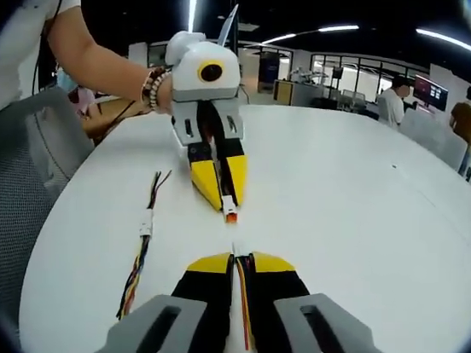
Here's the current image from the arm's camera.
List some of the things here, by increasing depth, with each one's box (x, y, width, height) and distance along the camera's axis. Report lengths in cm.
- beaded bracelet: [142, 67, 29, 43]; 21.3 cm
- white office chair: [375, 96, 17, 30]; 156.1 cm
- computer monitor: [332, 67, 11, 13]; 355.2 cm

